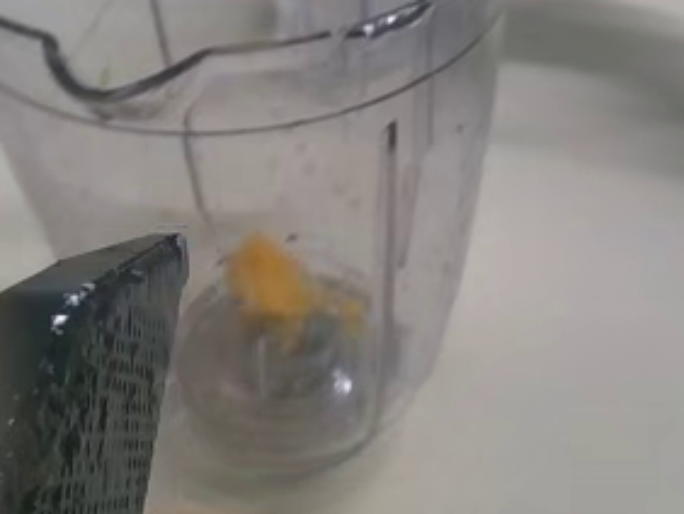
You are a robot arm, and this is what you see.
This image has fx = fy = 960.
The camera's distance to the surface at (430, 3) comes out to 16.6 cm.
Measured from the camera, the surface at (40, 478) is 6.5 cm away.
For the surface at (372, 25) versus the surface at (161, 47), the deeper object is the surface at (161, 47).
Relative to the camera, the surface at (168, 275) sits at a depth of 9.6 cm.
